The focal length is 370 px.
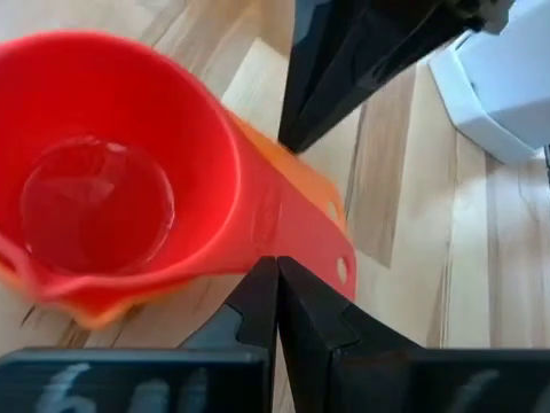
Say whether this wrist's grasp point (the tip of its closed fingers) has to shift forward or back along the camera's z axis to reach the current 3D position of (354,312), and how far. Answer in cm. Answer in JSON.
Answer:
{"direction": "back", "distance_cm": 3.8}

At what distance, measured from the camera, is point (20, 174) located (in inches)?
4.64

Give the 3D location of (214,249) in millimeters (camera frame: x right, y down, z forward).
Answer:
(-17, 12, 105)

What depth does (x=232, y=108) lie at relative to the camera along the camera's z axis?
0.205 meters

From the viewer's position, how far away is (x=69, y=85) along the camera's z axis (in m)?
0.117

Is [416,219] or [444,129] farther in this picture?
[444,129]

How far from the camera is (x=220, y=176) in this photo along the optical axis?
12.5 centimetres

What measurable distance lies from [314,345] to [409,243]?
0.617ft

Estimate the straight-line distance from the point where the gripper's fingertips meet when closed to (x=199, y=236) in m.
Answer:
0.028

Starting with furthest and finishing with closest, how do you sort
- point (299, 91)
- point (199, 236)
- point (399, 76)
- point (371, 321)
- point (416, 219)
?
point (399, 76) → point (416, 219) → point (299, 91) → point (199, 236) → point (371, 321)

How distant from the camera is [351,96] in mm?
133

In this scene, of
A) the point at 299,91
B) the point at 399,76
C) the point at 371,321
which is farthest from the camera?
the point at 399,76

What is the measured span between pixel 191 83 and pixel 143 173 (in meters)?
0.042

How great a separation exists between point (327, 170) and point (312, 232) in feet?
0.319

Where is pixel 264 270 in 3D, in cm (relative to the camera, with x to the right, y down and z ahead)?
(-0.3, 1.6, 9.3)

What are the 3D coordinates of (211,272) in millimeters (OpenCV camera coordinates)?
(-18, 18, 103)

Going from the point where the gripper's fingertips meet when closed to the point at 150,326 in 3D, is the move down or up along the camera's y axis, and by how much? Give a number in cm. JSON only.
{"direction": "down", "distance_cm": 2.7}

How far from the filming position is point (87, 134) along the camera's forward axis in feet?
0.436

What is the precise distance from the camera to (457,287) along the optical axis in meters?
0.250

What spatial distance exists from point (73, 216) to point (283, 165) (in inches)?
3.11

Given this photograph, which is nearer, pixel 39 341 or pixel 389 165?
pixel 39 341

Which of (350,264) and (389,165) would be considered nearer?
(350,264)

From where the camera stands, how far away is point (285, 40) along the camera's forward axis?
0.830 ft

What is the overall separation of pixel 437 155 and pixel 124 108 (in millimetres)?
244

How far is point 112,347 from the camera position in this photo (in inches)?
5.16

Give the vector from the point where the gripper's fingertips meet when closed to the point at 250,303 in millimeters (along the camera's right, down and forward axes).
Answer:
(-6, -1, -37)

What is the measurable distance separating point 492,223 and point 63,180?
0.986ft
